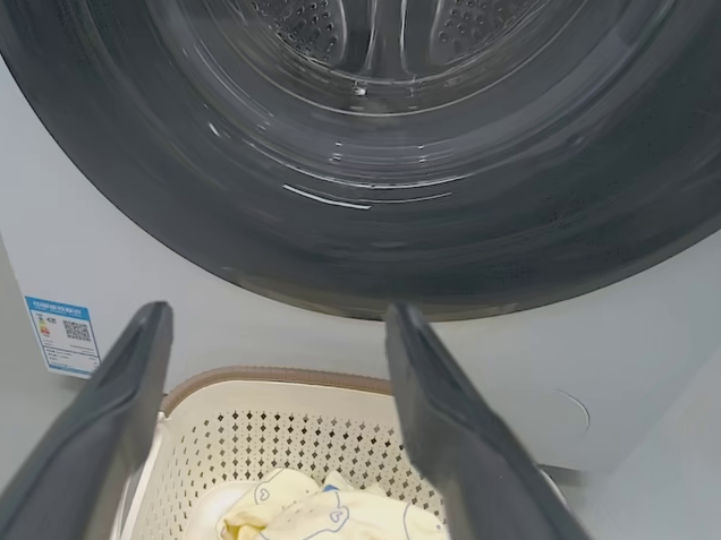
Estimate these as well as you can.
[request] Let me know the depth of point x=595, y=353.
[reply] 46.6 centimeters or so.
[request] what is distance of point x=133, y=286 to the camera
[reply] Roughly 45.7 centimeters.
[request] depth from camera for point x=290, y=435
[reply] Maybe 49.8 centimeters.
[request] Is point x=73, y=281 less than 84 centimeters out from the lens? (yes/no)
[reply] Yes
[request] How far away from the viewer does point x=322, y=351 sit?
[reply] Estimated at 48.8 centimeters.
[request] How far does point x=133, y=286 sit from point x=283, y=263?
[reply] ~16.3 centimeters
